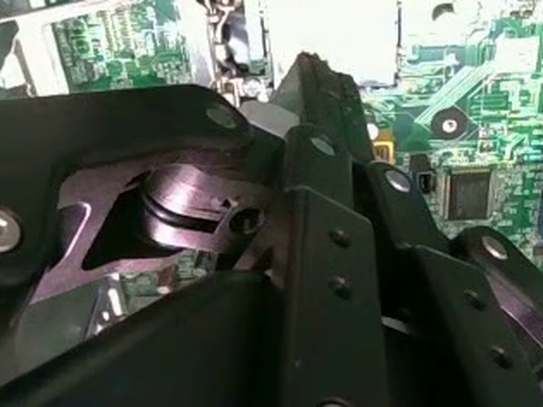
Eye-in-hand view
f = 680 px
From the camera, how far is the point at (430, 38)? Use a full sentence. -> The image puts the point at (430, 38) at a depth of 208mm.
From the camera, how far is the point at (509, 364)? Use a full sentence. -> The image puts the point at (509, 364) at a depth of 87mm.
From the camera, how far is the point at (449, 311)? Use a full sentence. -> The image puts the point at (449, 311) at a depth of 91mm.
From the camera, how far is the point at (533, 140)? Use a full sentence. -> The image puts the point at (533, 140) at a depth of 229mm.
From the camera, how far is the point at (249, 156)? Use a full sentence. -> The image puts the point at (249, 156) at a depth of 119mm.
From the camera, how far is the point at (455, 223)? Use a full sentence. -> The image puts the point at (455, 223) at a depth of 251mm.
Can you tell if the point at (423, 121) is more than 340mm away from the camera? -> no
